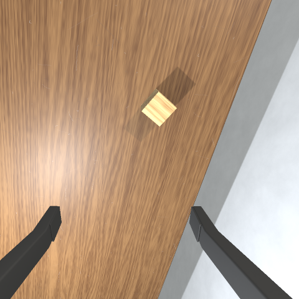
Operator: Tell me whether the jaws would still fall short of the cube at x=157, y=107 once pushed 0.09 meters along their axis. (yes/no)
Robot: Yes
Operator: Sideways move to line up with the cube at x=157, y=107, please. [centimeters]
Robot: right 4.1
